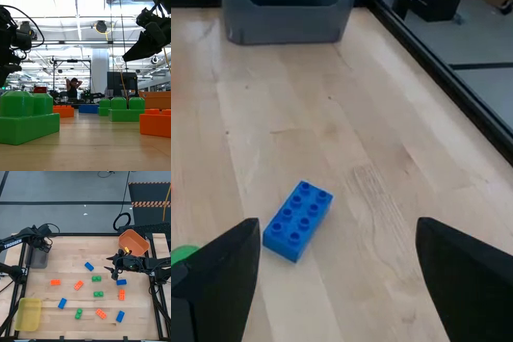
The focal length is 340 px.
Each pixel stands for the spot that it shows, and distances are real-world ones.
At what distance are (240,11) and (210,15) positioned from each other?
10.8cm

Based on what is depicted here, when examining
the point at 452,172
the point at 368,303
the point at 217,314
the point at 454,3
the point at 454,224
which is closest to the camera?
the point at 217,314

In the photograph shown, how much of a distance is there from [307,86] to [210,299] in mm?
378

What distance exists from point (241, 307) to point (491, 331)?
0.058 m

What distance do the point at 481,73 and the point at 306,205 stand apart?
2254mm

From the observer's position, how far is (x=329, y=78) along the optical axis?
1.444 feet

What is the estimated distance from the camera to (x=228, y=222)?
267mm

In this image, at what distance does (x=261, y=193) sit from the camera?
29.5 centimetres

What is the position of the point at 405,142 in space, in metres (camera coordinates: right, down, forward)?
(0.069, -0.032, 0.383)

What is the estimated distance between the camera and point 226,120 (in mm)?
348

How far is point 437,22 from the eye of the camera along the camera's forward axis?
2680 mm

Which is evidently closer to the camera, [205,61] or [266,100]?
[266,100]

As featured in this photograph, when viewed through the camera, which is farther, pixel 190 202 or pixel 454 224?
pixel 454 224

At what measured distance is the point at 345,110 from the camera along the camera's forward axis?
1.314ft

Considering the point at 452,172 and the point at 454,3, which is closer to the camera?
the point at 452,172

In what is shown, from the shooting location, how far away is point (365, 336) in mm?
233

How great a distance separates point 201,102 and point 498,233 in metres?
0.327

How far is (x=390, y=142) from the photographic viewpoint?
37.9 cm

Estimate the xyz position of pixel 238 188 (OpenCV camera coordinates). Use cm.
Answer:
(-9.3, 1.6, 29.2)

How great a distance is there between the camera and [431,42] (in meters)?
2.413

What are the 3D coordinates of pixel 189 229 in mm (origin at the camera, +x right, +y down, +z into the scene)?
(-122, 47, 255)

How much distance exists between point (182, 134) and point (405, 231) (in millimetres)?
233

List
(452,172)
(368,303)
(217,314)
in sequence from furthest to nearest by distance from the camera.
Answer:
(452,172) → (368,303) → (217,314)
